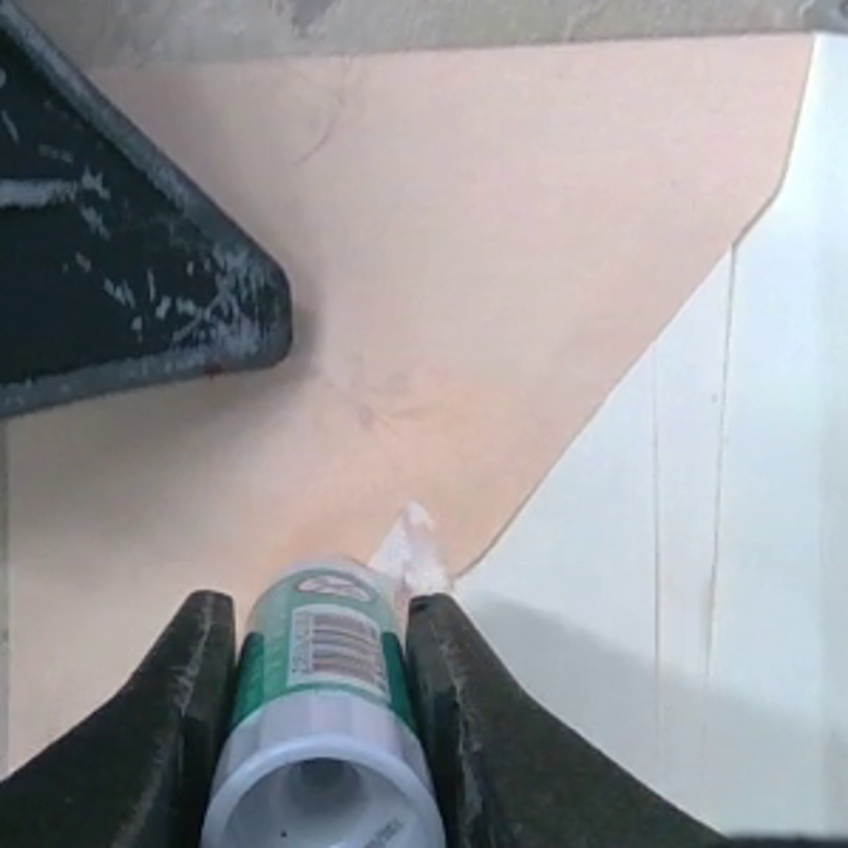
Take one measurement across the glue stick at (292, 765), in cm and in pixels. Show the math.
Actual size ≈ 1.7 cm
Endpoints: (219, 765), (424, 765)
Size in pixels = 424 - 219 = 205 px
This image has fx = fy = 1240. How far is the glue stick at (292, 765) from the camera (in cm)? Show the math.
Depth = focal length × actual size / size in pixels = 1240 × 1.7 / 205 = 10.3 cm
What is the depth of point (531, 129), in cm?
16.9
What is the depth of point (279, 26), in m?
0.173
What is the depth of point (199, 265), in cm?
15.1
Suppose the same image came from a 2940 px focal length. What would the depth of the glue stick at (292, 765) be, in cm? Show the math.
Depth = focal length × actual size / size in pixels = 2940 × 1.7 / 205 = 24.4 cm
